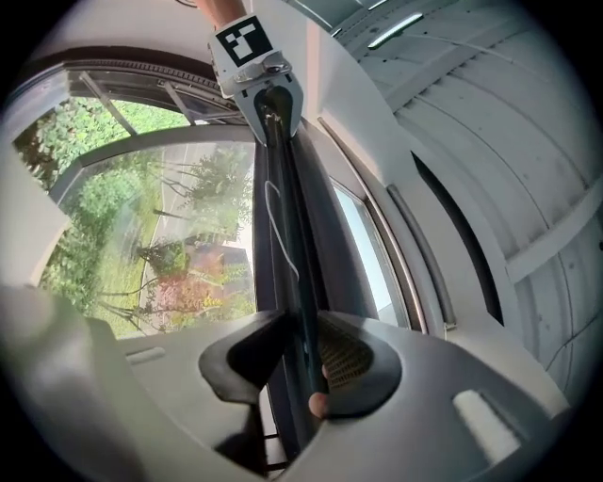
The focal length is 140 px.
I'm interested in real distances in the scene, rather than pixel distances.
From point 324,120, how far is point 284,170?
39.5cm

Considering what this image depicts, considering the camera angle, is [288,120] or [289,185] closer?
[289,185]

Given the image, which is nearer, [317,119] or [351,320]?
[351,320]

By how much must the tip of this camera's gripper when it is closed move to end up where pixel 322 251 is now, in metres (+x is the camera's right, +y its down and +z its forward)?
(0.028, -0.044, 0.017)

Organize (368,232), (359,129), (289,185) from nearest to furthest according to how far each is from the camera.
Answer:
(289,185) → (359,129) → (368,232)

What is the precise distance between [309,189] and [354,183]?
2.069 ft

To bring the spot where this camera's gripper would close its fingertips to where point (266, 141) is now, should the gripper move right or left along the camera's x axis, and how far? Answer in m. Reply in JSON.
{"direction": "left", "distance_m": 0.043}

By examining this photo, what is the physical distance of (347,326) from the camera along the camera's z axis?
0.251 ft

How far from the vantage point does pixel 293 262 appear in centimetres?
12.1

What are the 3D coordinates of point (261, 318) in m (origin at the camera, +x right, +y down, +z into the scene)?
(-0.024, 0.050, 0.085)

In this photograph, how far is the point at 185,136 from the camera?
298 millimetres

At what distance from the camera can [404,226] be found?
1.950 ft

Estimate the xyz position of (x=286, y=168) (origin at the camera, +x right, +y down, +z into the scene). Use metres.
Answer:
(-0.014, -0.088, 0.162)

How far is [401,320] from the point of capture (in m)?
0.512

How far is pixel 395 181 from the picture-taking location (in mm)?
669

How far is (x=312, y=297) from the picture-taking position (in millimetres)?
111

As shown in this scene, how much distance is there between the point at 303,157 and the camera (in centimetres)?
16.9

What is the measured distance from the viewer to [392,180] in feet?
2.171

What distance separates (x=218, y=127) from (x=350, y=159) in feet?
1.230

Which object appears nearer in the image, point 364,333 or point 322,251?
point 364,333

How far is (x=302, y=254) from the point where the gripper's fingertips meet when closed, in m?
0.046

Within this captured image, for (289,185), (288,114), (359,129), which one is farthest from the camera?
(359,129)

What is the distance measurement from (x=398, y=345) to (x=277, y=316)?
7.4 centimetres

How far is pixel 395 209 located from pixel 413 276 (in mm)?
635

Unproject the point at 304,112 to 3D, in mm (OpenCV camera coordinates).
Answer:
(19, -397, 352)

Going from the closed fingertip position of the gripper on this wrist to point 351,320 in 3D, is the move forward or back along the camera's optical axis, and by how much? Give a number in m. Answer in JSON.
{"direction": "back", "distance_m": 0.024}

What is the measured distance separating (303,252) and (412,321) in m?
0.695
